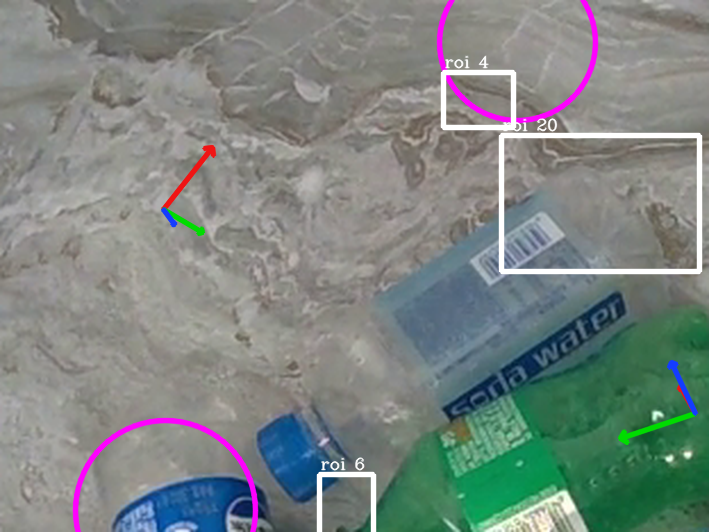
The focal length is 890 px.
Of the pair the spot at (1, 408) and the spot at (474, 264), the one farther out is the spot at (1, 408).
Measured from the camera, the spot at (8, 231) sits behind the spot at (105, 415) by 4.3 in.
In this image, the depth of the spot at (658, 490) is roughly 10.3 in.
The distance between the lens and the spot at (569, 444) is 10.4 in.
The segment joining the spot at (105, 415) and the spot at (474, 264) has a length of 8.0 in.
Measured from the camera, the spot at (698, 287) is 13.4 in away.
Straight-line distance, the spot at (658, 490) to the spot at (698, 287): 4.3 in.
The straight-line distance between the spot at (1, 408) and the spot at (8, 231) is 4.8 in.
